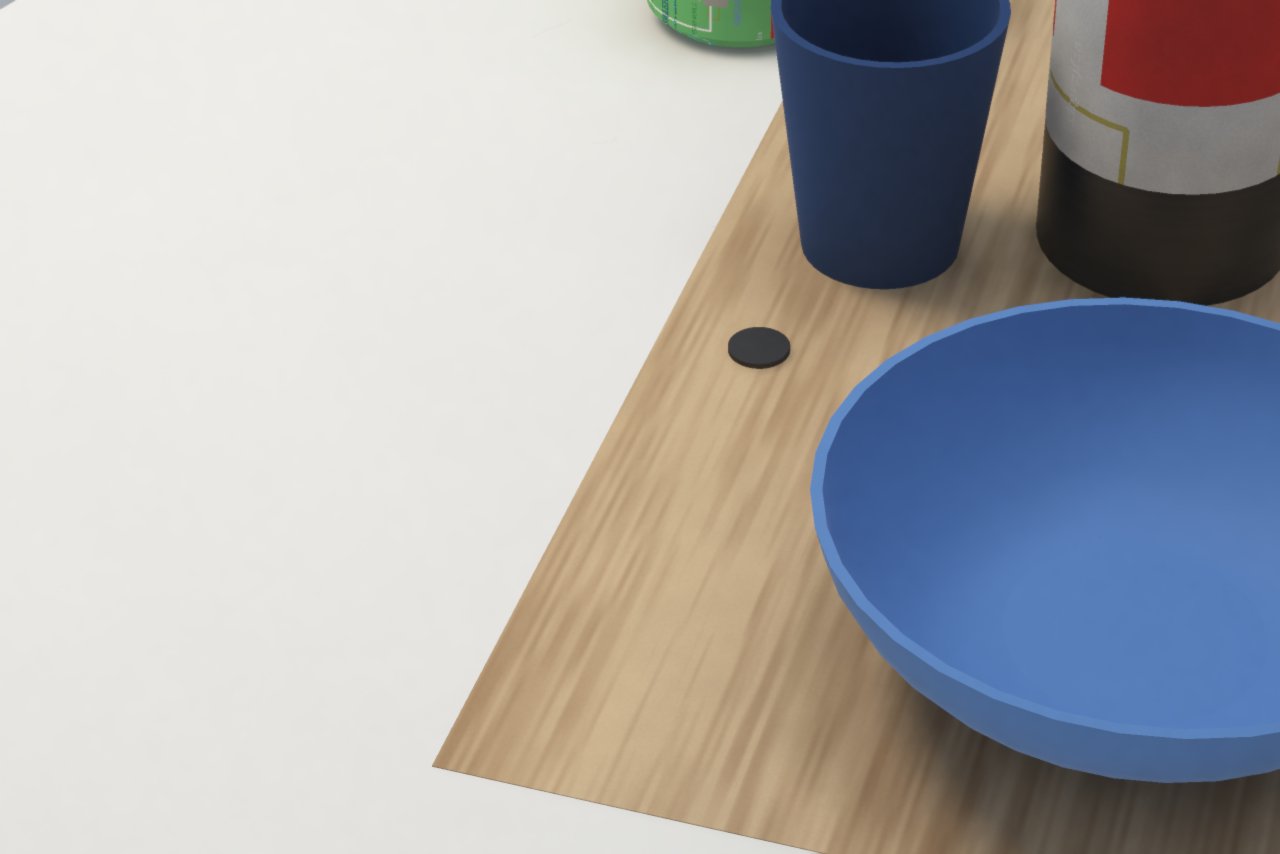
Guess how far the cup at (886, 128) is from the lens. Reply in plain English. It's roughly 30.4 in from the lens.
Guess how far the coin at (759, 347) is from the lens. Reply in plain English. It's roughly 31.1 in from the lens.
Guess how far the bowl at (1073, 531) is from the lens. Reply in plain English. It's roughly 28.4 in from the lens.
